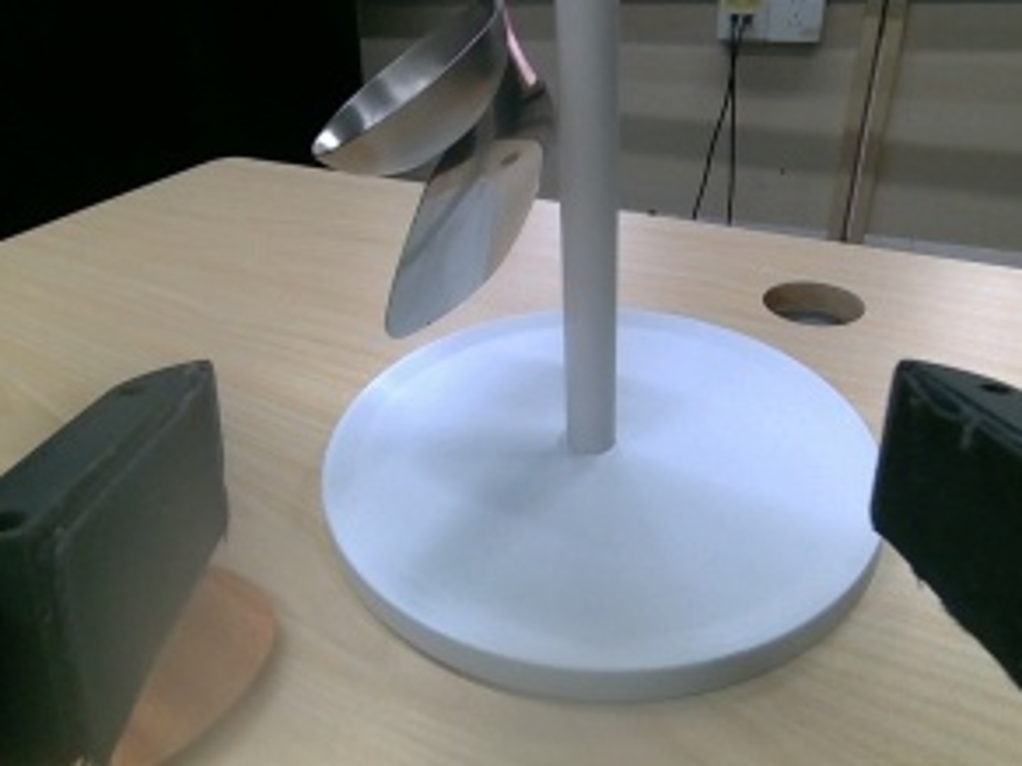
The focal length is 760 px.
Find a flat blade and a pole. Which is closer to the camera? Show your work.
Flat blade: pixel (470, 232), depth ≈ 27.4 cm
Pole: pixel (586, 190), depth ≈ 23.5 cm
Compare the depths: 23.5 < 27.4
Closer: pole
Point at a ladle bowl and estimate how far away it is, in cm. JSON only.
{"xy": [418, 99], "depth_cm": 19.3}
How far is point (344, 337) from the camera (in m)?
0.400
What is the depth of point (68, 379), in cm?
38.5
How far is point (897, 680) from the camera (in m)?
0.209
